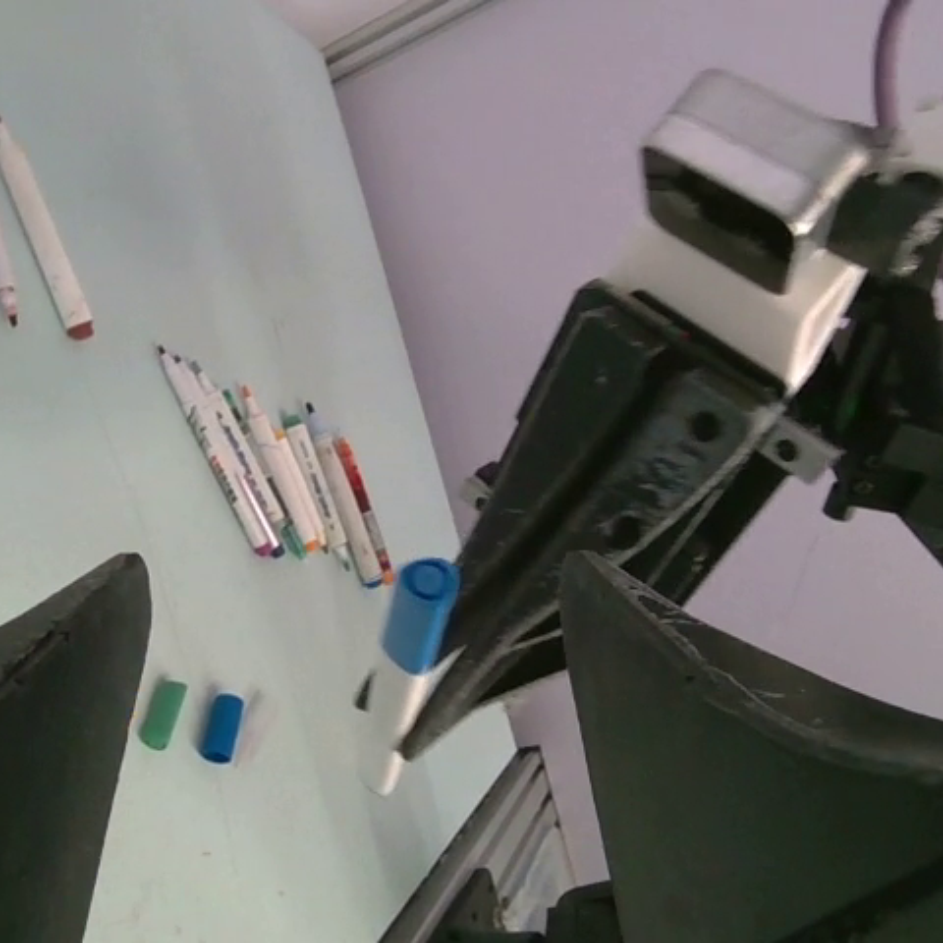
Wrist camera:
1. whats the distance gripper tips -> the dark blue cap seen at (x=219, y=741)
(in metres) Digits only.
0.297
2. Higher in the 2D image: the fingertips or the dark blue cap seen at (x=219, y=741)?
the fingertips
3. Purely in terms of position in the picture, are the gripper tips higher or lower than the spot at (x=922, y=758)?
higher
